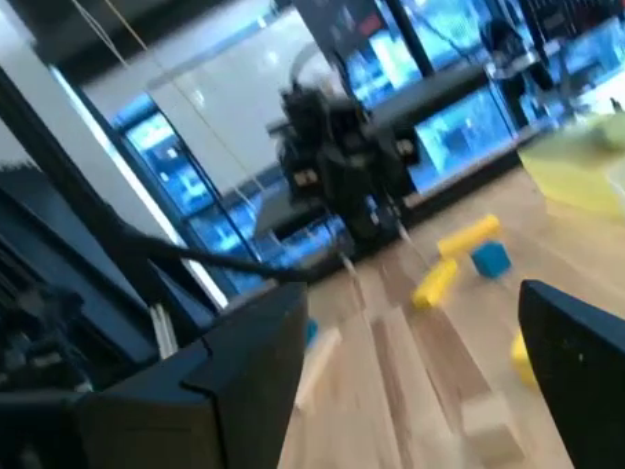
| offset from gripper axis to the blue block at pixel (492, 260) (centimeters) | right: 11.8, then down: 16.0 |
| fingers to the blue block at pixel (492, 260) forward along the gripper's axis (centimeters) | 35.9 |
